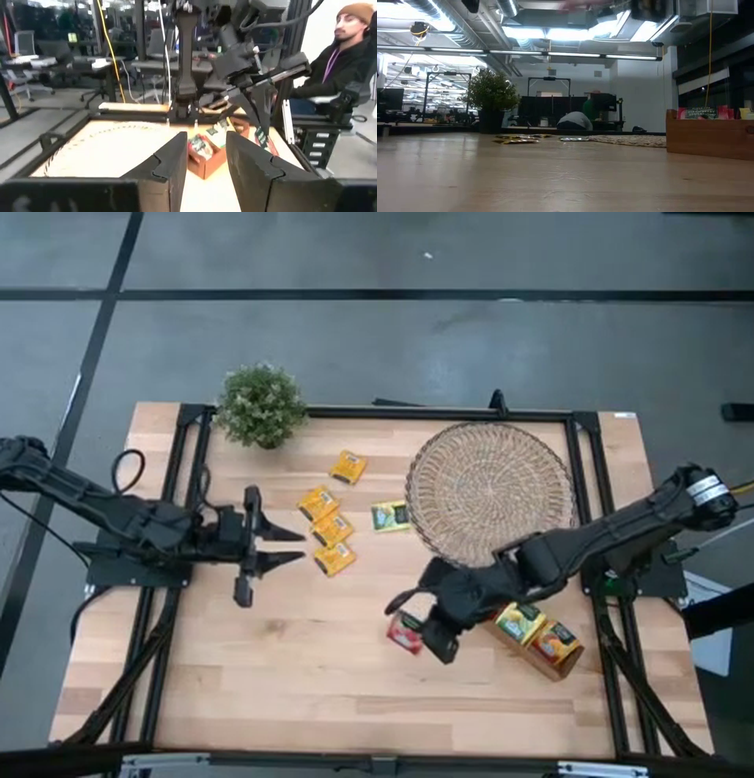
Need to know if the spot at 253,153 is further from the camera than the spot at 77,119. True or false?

False

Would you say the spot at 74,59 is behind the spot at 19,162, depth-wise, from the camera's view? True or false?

True

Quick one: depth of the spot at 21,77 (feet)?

10.1 ft

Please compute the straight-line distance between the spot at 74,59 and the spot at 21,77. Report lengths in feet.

6.1 ft

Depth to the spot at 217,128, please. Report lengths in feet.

1.9 ft

